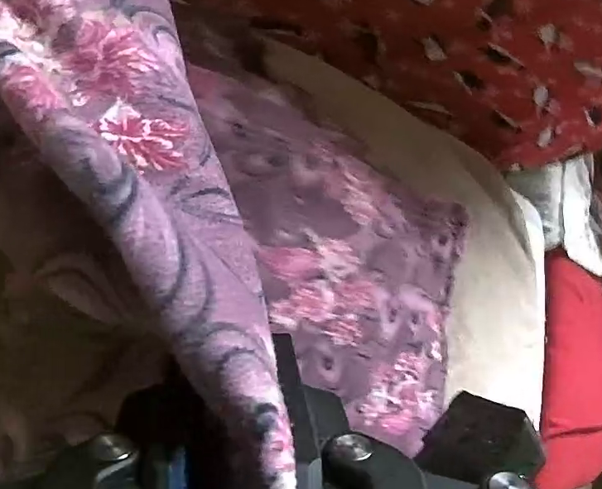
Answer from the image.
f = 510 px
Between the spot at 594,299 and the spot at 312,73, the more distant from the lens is the spot at 594,299.
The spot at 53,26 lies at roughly 9 cm from the camera.
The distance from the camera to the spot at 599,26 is 32 cm.
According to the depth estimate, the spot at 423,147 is 43 cm from the camera.
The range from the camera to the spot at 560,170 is 67 cm.
